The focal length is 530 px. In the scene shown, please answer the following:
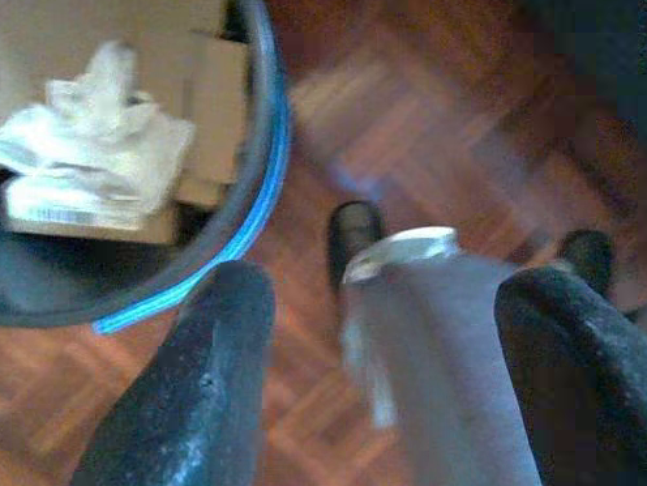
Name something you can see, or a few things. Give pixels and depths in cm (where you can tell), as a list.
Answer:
- black waste bin (248, 199)
- parquet floor (450, 145): 59.8 cm

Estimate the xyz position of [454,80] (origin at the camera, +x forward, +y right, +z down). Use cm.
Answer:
(58.7, 14.7, -18.2)

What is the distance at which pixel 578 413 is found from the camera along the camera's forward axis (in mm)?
69

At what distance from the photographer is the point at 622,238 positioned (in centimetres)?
61.6

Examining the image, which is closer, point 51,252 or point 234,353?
point 234,353

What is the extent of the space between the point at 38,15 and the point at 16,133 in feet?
0.30

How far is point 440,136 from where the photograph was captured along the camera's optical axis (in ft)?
1.95

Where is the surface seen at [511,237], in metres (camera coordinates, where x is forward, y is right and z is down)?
(0.613, 0.224, -0.007)

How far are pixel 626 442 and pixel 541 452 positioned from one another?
0.084 feet

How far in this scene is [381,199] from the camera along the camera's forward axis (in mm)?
605

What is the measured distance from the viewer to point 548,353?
0.257 ft

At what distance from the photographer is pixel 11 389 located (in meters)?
0.62

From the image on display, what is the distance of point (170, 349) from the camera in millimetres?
68

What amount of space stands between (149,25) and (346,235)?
0.909 ft

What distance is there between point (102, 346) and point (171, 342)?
0.61m

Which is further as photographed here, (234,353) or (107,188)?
(107,188)

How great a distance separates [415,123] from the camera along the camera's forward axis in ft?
1.95

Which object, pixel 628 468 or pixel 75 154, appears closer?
pixel 628 468
